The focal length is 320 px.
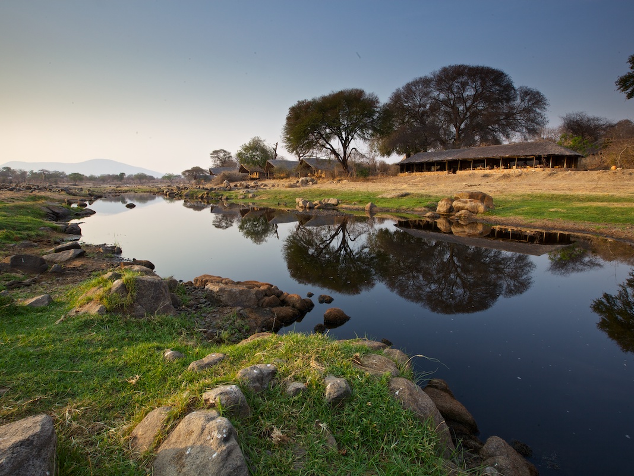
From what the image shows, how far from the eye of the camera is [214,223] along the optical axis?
972 inches

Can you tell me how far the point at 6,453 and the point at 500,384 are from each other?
6.05m

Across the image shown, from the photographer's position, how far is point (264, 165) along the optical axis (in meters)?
65.1

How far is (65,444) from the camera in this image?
2.69 meters

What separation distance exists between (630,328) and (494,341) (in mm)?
3031

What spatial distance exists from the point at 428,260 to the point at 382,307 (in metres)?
4.85

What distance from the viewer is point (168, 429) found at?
109 inches

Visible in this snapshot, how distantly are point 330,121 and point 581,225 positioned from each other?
117ft

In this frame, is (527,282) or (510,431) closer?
(510,431)

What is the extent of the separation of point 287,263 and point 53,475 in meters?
10.7

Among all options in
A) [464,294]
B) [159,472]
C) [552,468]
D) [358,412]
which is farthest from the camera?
[464,294]

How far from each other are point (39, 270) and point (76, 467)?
860 cm

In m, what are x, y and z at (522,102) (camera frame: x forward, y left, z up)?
(52.18, -33.59, 22.10)

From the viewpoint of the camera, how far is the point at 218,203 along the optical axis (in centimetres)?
4103

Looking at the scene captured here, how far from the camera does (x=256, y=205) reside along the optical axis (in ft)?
119

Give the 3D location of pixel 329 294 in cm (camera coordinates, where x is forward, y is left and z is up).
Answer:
(933, -36, -165)

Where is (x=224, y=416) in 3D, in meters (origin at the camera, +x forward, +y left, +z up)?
(2.84, 0.82, -1.58)

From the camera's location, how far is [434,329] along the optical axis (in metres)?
7.13

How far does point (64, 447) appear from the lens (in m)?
2.63

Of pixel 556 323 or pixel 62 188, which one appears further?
pixel 62 188

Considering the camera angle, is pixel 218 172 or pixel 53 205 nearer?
pixel 53 205

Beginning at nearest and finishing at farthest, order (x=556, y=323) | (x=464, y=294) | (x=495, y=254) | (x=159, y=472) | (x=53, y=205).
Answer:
1. (x=159, y=472)
2. (x=556, y=323)
3. (x=464, y=294)
4. (x=495, y=254)
5. (x=53, y=205)

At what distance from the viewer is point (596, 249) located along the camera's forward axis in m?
12.8
